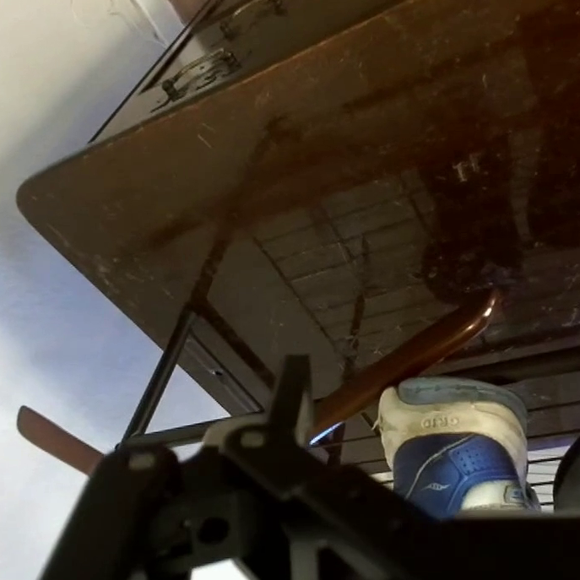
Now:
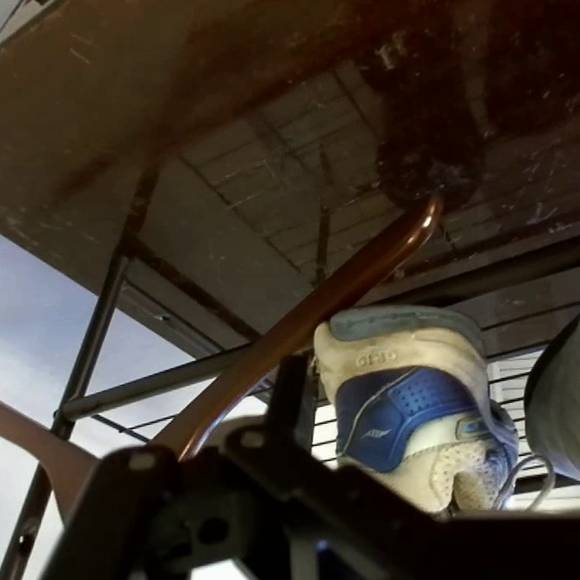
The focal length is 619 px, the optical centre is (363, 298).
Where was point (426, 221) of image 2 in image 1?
[487, 311]
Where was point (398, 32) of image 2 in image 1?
[475, 153]
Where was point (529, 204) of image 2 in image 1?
[566, 309]
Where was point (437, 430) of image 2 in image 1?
[489, 491]
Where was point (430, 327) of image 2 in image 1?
[487, 401]
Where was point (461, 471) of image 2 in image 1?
hidden
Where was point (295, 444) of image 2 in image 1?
on the gripper
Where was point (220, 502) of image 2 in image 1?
on the gripper
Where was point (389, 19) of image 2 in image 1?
[469, 141]
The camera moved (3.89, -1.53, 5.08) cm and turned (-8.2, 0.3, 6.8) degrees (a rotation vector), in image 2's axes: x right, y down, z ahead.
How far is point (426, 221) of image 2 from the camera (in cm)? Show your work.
Same point in image 1: (487, 311)
Lens distortion: small
With the camera's turn undone = (487, 311) rotated by (8.2, -0.3, -6.8) degrees = (480, 207)
Parallax in x = 480 - 426 = 54 px
Pixels from centre = 480 - 363 = 117 px
Depth = (focal length * move right - pixels from centre * move ahead) / parallax = (619 * 3.89 - 117 * 5.08) / 54 = (2407.91 - 594.36) / 54 = 1813.55 / 54 = 33.6 cm
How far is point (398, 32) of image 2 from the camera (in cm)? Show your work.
Same point in image 1: (475, 153)
Lens distortion: small
With the camera's turn undone = (475, 153) rotated by (8.2, -0.3, -6.8) degrees = (453, 43)
Parallax in x = 453 - 398 = 55 px
Pixels from centre = 453 - 363 = 90 px
Depth = (focal length * move right - pixels from centre * move ahead) / parallax = (619 * 3.89 - 90 * 5.08) / 55 = (2407.91 - 457.2) / 55 = 1950.71 / 55 = 35.5 cm
